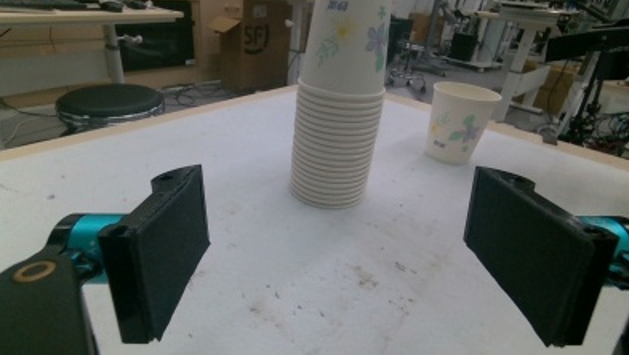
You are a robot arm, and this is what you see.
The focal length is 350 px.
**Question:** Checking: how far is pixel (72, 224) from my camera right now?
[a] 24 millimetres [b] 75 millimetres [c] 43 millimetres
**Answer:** b

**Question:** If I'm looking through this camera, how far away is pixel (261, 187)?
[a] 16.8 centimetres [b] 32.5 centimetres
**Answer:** b

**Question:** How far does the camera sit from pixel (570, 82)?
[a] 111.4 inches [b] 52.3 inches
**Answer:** a

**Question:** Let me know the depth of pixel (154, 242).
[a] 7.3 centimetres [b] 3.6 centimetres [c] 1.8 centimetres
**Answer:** a

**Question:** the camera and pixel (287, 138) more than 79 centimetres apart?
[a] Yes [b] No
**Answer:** b

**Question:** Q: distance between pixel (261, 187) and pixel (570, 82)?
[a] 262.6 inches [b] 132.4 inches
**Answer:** b

